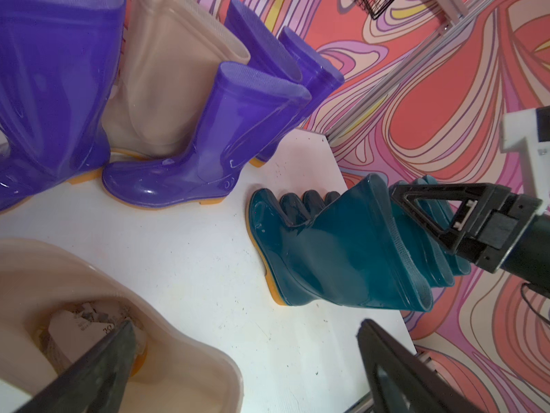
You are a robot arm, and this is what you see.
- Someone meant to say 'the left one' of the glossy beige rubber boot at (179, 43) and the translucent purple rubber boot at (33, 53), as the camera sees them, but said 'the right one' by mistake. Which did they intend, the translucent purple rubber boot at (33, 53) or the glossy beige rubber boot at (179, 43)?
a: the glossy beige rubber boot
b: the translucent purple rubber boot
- b
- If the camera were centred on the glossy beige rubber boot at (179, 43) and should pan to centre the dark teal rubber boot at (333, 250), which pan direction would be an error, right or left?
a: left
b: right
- a
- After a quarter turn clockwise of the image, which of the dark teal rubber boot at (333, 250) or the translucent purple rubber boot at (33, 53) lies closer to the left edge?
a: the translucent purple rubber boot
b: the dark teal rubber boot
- b
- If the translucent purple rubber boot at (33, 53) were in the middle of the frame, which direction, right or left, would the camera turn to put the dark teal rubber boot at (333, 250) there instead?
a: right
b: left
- a
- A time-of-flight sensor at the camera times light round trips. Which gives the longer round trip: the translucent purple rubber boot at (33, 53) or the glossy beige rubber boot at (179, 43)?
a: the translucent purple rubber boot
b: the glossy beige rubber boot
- b
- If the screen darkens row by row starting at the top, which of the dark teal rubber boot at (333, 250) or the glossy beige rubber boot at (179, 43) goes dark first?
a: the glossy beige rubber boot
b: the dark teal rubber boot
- a
